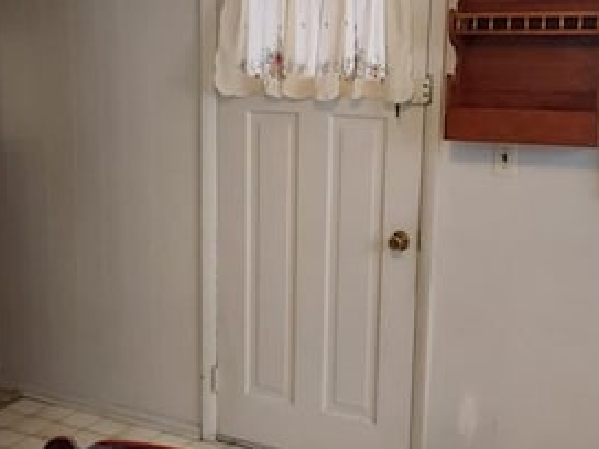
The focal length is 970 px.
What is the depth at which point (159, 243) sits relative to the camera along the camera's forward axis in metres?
3.80

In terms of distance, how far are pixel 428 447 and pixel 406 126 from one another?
1104 mm

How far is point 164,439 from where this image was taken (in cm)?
388

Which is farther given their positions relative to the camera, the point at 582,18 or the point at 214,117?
the point at 214,117

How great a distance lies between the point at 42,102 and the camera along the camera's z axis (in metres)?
3.95

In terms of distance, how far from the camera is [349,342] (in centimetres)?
347

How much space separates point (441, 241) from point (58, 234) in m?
1.69

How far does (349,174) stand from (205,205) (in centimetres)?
60

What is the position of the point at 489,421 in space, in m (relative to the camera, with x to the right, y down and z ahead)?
(0.62, 0.65, 3.24)

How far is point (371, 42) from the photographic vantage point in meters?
3.20

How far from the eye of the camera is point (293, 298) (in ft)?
11.7

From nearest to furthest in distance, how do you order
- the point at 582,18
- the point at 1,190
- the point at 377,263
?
the point at 582,18 → the point at 377,263 → the point at 1,190

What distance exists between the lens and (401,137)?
10.7 ft

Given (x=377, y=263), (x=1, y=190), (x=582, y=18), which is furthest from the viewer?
(x=1, y=190)

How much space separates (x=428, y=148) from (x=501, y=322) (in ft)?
1.99

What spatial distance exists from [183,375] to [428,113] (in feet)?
4.81

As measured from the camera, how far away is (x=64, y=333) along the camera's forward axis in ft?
13.6

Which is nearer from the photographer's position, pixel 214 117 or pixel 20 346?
pixel 214 117

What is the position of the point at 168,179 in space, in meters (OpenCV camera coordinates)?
(-0.51, -0.17, 3.73)

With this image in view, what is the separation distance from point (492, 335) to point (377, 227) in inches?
20.5

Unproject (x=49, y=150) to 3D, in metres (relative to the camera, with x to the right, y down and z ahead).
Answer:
(-1.04, -0.31, 3.98)

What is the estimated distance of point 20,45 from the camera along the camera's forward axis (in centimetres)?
397

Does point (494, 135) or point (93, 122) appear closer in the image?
point (494, 135)
